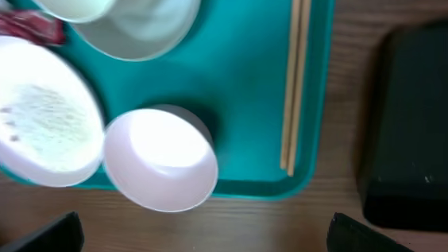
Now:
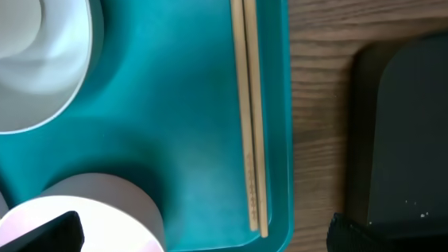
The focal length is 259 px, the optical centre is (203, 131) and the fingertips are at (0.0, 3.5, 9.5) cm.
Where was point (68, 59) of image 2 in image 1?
[168, 17]
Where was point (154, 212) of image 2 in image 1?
[211, 138]
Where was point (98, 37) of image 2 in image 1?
[196, 6]
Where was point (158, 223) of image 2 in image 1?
[213, 146]
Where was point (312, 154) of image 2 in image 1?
[339, 113]
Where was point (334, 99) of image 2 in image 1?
[363, 71]
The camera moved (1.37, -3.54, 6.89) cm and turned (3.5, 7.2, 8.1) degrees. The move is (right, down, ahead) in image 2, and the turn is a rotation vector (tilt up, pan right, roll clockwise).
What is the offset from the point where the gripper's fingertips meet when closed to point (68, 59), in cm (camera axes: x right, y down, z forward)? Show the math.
In image 1: (168, 17)
Lens distortion: small
With the camera's turn undone = (168, 17) rotated by (-3.5, -7.2, -8.1) degrees = (121, 41)
Shift in x = 121 − 68 = 53 px
Pixels from centre = 121 − 203 = -82 px
Depth = (focal length × move right − pixels from centre × move ahead) / shift = (259 × 1.37 − (-82) × 6.89) / 53 = (354.83 − (-564.98)) / 53 = 919.81 / 53 = 17.4 cm
Right of the camera = (x − centre x) × depth / focal length = (68 − 203) × 17.4 / 259 = -9.1 cm
Down from the camera = (y − centre y) × depth / focal length = (59 − 131) × 17.4 / 259 = -4.8 cm
From the fingertips = (right, down, depth) − fingertips = (-9.1, -4.8, 17.4) − (0.0, 3.5, 9.5) = (-9.1, -8.3, 7.9) cm
Would the fingertips close on that exact spot? no
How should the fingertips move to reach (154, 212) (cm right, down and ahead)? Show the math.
In image 1: (211, 138)
Lens distortion: small
With the camera's turn undone = (211, 138) rotated by (-3.5, -7.2, -8.1) degrees = (180, 155)
Shift in y = 155 − 212 = -57 px
Pixels from centre = 155 − 131 = 24 px
Depth = (focal length × move down − pixels from centre × move ahead) / shift = (259 × (-3.54) − 24 × 6.89) / (-57) = (-916.86 − 165.36) / (-57) = -1082.22 / (-57) = 19.0 cm
Right of the camera = (x − centre x) × depth / focal length = (154 − 203) × 19.0 / 259 = -3.6 cm
Down from the camera = (y − centre y) × depth / focal length = (212 − 131) × 19.0 / 259 = 5.9 cm
From the fingertips = (right, down, depth) − fingertips = (-3.6, 5.9, 19.0) − (0.0, 3.5, 9.5) = (-3.6, 2.4, 9.5) cm
Would the fingertips close on that exact spot? no
